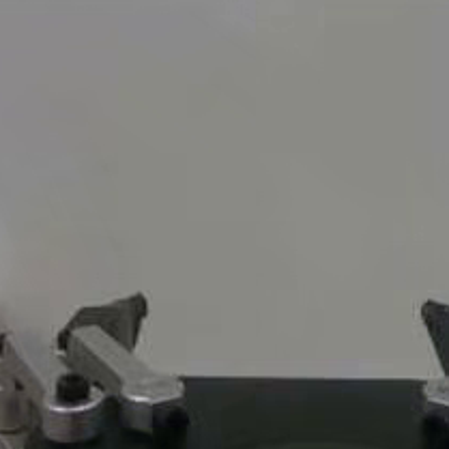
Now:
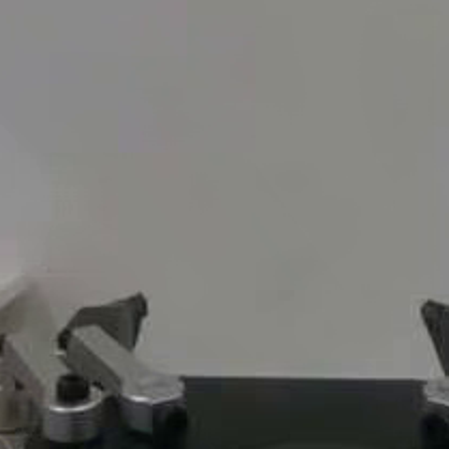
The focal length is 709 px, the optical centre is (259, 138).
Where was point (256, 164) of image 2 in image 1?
[214, 188]
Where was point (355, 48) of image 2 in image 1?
[311, 75]
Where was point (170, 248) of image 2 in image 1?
[129, 271]
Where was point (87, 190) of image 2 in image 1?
[46, 214]
